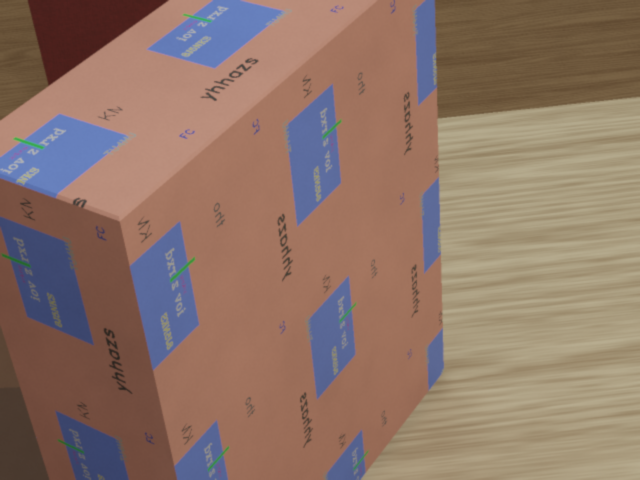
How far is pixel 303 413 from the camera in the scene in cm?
43.3

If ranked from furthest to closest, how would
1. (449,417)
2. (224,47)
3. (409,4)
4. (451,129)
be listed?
(451,129) > (449,417) > (409,4) > (224,47)

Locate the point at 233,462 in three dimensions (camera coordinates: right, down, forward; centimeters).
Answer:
(-2.7, 7.0, 40.1)

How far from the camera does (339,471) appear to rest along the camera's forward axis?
0.473 metres

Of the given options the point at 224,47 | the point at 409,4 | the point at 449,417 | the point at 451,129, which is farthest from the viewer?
the point at 451,129

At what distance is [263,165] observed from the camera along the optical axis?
365 millimetres

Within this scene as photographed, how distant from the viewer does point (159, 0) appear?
190.7 cm

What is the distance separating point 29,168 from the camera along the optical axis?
0.335m

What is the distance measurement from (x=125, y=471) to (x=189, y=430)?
3.2 centimetres

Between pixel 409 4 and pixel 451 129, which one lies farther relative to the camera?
pixel 451 129

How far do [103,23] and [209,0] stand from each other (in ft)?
5.155

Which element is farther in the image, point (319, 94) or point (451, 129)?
point (451, 129)

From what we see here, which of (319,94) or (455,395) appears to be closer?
(319,94)

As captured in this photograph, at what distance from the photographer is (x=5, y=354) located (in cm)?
56.6

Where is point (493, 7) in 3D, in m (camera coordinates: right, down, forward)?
(0.315, -0.422, 2.306)

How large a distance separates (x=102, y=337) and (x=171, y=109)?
66 mm

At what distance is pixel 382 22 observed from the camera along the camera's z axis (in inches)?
15.77

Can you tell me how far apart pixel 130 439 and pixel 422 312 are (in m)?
0.157

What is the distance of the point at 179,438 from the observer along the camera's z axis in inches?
14.52

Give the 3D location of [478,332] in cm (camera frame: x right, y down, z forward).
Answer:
(6.9, 4.0, 55.4)

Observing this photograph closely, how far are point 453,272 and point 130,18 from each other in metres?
1.423

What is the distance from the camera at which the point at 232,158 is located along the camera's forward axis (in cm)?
35.0
